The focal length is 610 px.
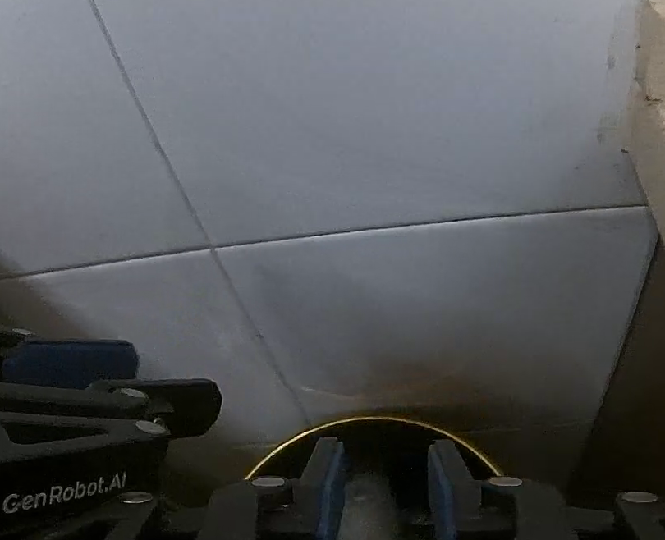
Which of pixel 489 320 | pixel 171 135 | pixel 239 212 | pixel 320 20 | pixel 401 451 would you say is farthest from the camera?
pixel 401 451

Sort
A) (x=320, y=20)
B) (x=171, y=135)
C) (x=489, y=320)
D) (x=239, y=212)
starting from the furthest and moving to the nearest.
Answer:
(x=489, y=320) → (x=239, y=212) → (x=171, y=135) → (x=320, y=20)

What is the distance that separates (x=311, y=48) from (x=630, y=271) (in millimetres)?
210

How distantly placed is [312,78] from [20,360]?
14.9 centimetres

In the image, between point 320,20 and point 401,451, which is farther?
point 401,451

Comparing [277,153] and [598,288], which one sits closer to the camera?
[277,153]

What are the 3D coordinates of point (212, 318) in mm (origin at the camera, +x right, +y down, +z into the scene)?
(-73, 29, 366)

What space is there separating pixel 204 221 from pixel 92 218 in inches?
2.36

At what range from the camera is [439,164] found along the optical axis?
265mm

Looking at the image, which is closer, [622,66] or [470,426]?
[622,66]

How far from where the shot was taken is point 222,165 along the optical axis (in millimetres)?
270

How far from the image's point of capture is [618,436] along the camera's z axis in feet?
1.25

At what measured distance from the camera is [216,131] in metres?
0.26

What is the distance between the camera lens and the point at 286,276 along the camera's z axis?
13.02 inches

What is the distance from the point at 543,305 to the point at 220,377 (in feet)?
0.74

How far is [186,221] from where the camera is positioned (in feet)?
0.98

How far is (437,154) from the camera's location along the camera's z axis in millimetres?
260

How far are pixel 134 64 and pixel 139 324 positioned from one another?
19.0cm

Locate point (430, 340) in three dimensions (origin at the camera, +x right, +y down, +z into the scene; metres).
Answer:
(0.061, 0.043, 0.375)

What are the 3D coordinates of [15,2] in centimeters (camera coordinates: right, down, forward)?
(-12.6, -10.7, 20.2)

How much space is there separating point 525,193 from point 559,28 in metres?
0.09

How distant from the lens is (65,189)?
0.28m

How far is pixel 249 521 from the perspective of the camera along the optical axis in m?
0.08
